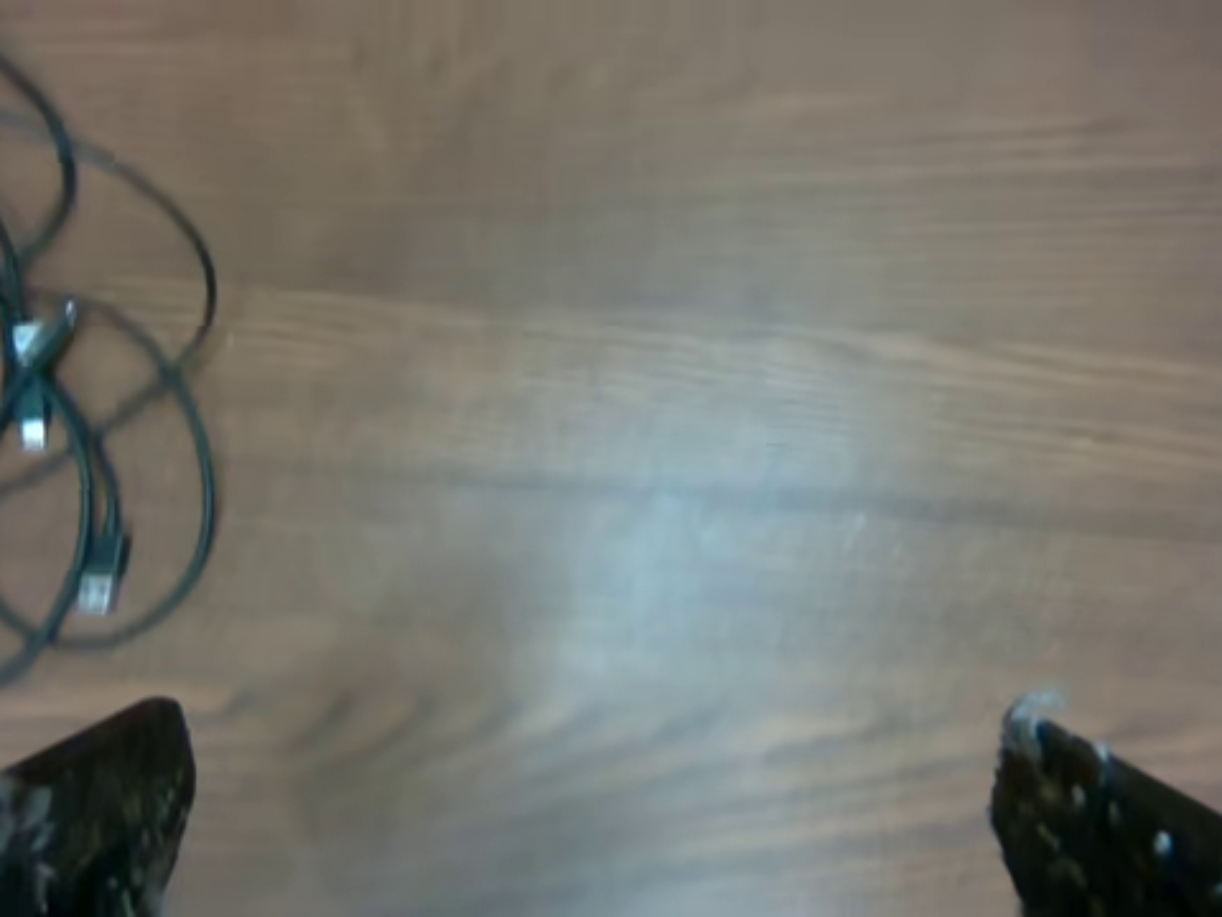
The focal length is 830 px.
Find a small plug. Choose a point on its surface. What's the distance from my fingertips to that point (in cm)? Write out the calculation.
Where the fingertips would meet: at (597, 753), depth ≈ 9.5 cm
Small plug: at (108, 556), depth ≈ 31.5 cm
Ahead = object depth − fingertip depth = 31.5 − 9.5 = 22.0 cm
Right of the fingertips ≈ -19.0 cm
Down from the fingertips ≈ 0.3 cm
Total distance = √(ahead² + right² + down²) = √(22.0² + (-19.0)² + 0.3²) = 29.1 cm
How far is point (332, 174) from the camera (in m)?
0.36
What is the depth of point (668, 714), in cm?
32.5
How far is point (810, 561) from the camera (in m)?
0.34
